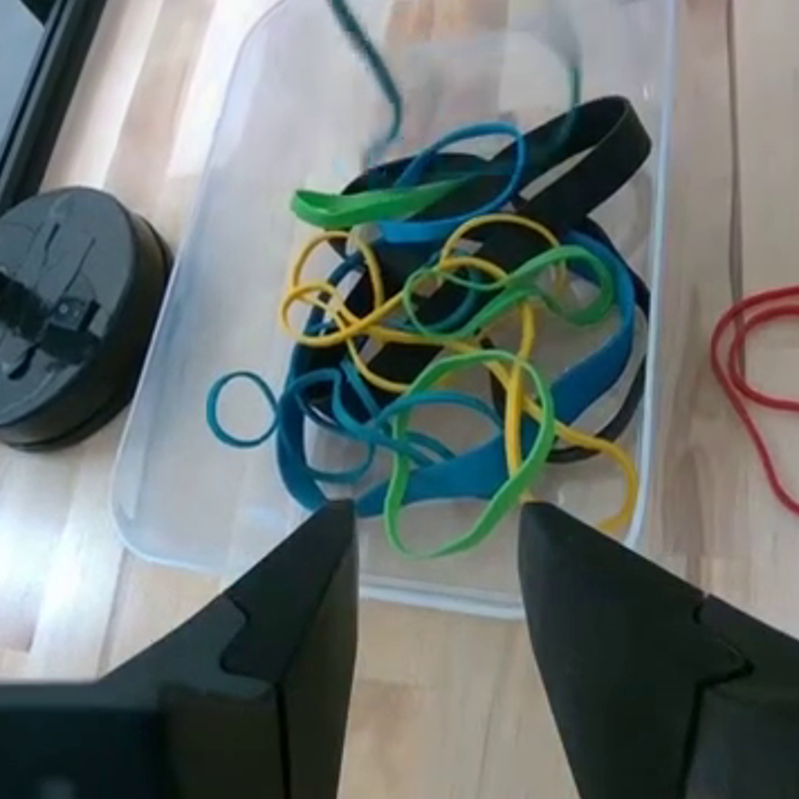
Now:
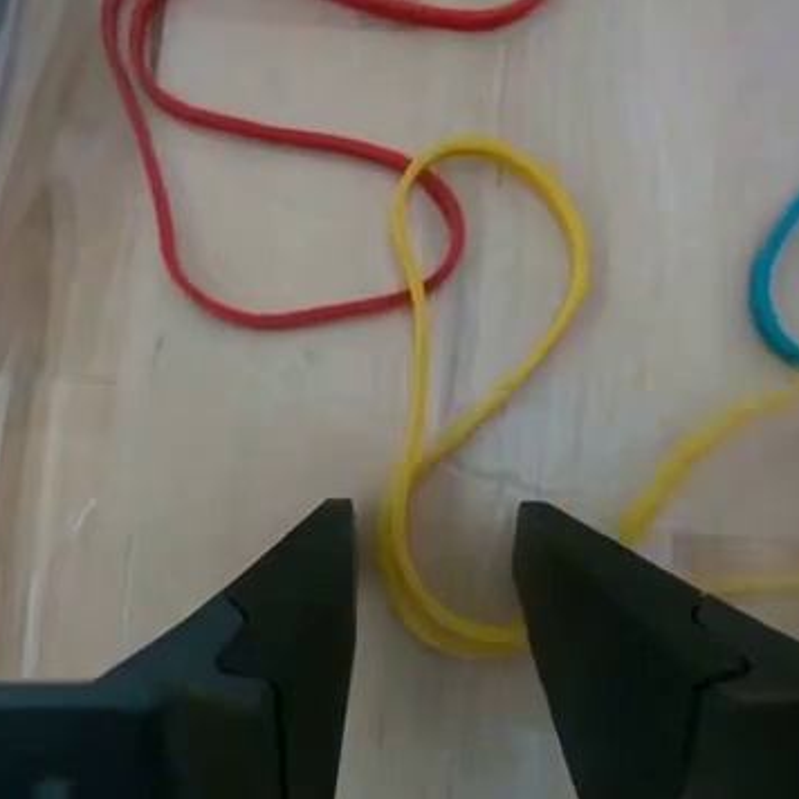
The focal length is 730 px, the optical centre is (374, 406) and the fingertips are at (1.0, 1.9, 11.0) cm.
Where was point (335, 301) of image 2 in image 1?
out of view
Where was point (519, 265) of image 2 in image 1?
out of view
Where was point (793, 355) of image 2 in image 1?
out of view
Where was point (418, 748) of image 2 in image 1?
out of view
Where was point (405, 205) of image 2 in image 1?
out of view
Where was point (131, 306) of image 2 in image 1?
[753, 516]
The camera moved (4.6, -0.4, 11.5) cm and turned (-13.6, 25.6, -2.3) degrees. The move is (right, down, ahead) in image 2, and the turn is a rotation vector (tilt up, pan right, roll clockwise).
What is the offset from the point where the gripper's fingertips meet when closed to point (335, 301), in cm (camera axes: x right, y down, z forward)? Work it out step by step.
Same point in image 1: out of view, so can't triangulate
Depth ≈ 11.5 cm
Right of the camera = (x − centre x) × depth / focal length = (335 − 374) × 11.5 / 730 = -0.6 cm
Down from the camera = (y − centre y) × depth / focal length = (301 − 406) × 11.5 / 730 = -1.7 cm
Offset = (right, down, depth) − fingertips = (-0.6, -1.7, 11.5) − (1.0, 1.9, 11.0) = (-1.6, -3.6, 0.5) cm
Between the fingers? no
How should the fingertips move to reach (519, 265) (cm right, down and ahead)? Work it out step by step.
Same point in image 1: out of view, so can't triangulate
Depth ≈ 11.6 cm
Right of the camera = (x − centre x) × depth / focal length = (519 − 374) × 11.6 / 730 = 2.3 cm
Down from the camera = (y − centre y) × depth / focal length = (265 − 406) × 11.6 / 730 = -2.2 cm
Offset = (right, down, depth) − fingertips = (2.3, -2.2, 11.6) − (1.0, 1.9, 11.0) = (1.3, -4.1, 0.6) cm
Between the fingers? no
